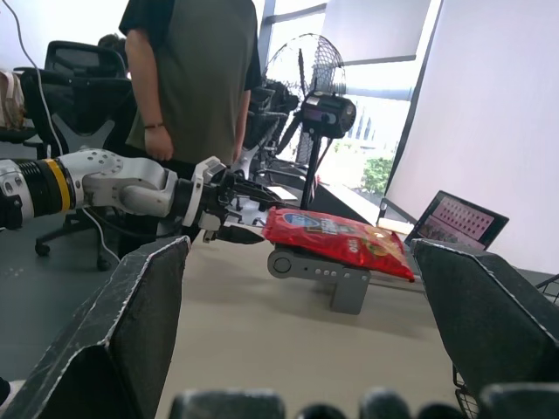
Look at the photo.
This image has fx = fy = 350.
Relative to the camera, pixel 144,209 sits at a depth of 16.2 inches.
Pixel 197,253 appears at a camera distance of 21.5 inches.
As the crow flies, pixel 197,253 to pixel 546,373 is 20.3 inches.
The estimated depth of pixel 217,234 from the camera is 18.8 inches.
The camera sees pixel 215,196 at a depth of 17.5 inches.
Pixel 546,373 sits 2.4 inches from the camera.
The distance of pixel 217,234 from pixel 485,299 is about 16.7 inches.
